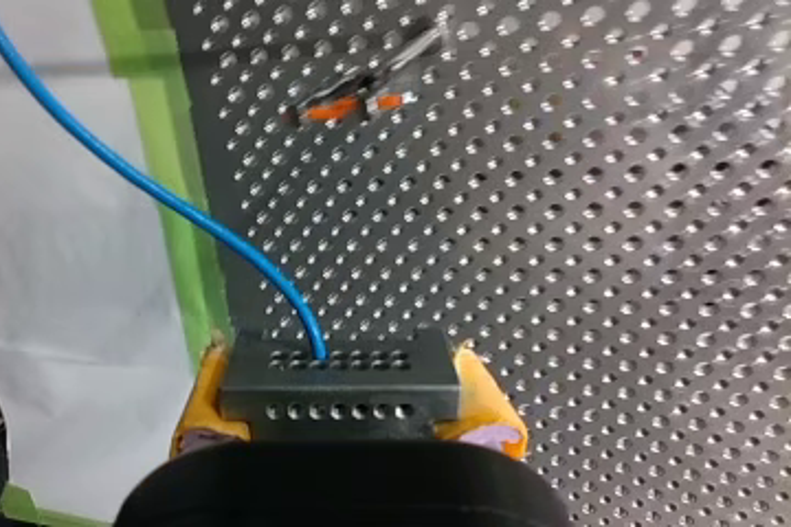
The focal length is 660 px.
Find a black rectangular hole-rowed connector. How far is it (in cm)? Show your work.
Position in the image: (379, 391)
Opposite edges: (222, 387), (457, 384)
Apparent span = sqrt((457 - 222)**2 + (387 - 384)**2) = 235 px
True span ~ 3.9 cm
Depth = focal length * true span / apparent span = 660 * 3.9 / 235 = 11.0 cm
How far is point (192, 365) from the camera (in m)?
0.521
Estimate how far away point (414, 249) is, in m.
0.410
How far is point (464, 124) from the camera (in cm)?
36.3
